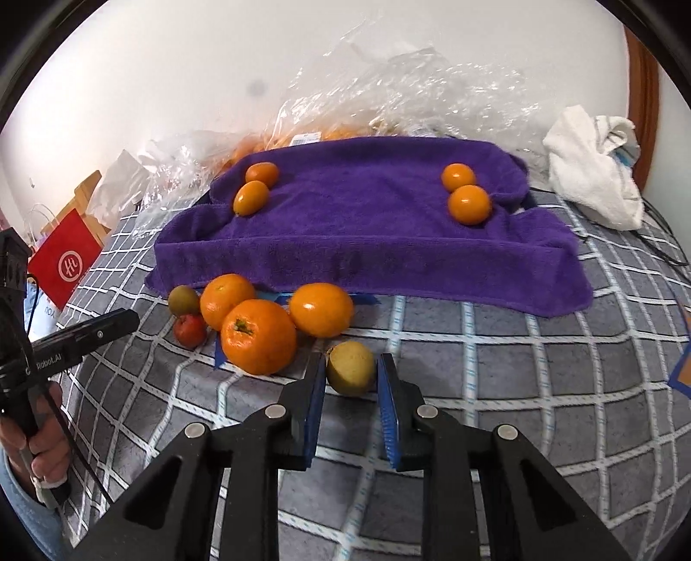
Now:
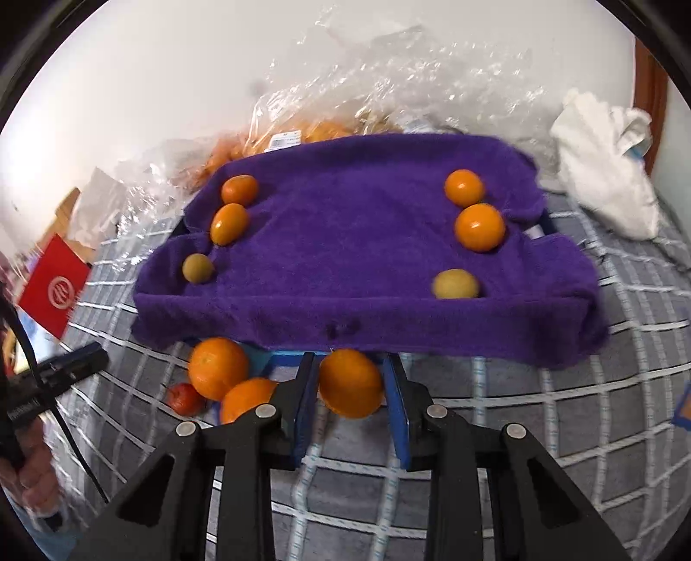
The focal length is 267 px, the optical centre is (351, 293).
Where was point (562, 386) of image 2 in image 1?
[550, 332]
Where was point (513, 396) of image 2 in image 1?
[501, 336]
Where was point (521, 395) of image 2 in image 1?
[510, 336]
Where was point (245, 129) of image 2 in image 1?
[269, 129]
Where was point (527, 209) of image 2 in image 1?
[512, 193]
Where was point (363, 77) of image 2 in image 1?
[378, 91]
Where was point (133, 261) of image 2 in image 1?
[152, 232]
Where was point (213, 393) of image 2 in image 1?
[220, 319]
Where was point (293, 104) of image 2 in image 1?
[314, 110]
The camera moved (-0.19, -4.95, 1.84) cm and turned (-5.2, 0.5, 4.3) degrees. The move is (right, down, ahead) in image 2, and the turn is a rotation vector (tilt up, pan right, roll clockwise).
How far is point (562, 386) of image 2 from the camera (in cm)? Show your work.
Match in image 1: (550, 332)
Lens distortion: too large to triangulate
Depth by eye ≈ 10.9 cm
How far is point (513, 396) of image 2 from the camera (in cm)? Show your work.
Match in image 1: (501, 336)
Lens distortion: too large to triangulate
Depth by eye ≈ 11.6 cm
